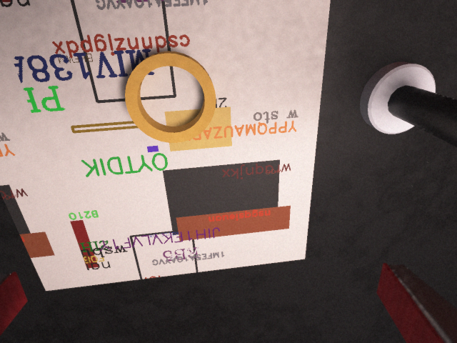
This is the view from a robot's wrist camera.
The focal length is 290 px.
approach-axis distance from fingertips to the roll of tape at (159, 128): 28.2cm
fingers-to-spot at (446, 8) vertical offset, gripper frame: up: 10.4cm
the spot at (166, 140) lateral displacement from the gripper axis: left: 6.7cm
the roll of tape lateral displacement from the gripper axis: left: 7.4cm
the spot at (446, 8) z distance from camera: 35.4cm
required lateral move for the spot at (446, 8): right
the spot at (161, 279) forward offset from the jaw tips along the approach axis: 31.7cm
the spot at (161, 279) L-R distance from jaws: left: 10.4cm
